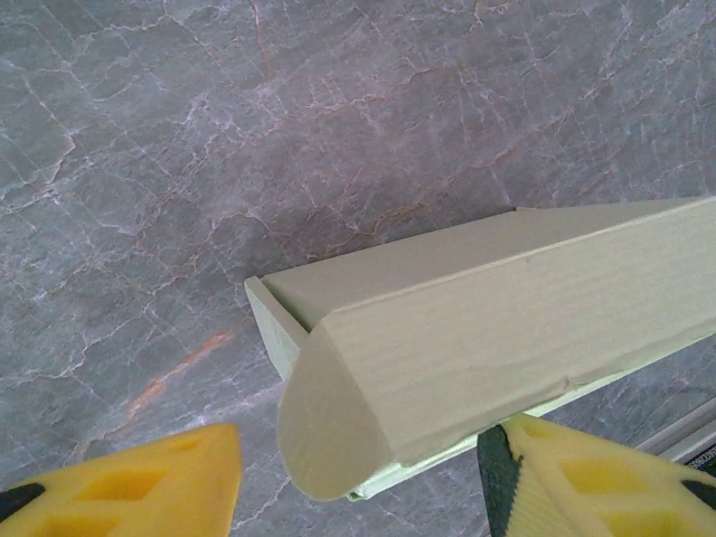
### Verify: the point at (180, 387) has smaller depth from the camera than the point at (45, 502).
no

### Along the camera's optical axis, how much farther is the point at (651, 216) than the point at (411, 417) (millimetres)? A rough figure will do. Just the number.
53

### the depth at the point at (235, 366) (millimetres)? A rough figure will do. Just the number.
199

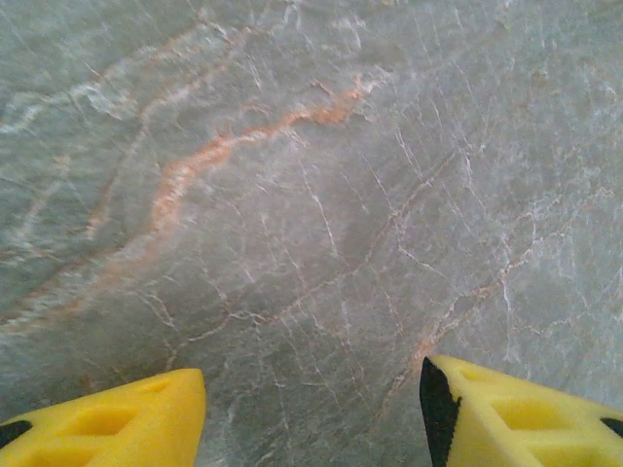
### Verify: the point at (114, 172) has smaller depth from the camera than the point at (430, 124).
yes

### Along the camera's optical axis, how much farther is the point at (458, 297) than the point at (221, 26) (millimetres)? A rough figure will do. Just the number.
59

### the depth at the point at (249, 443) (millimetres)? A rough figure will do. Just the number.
114

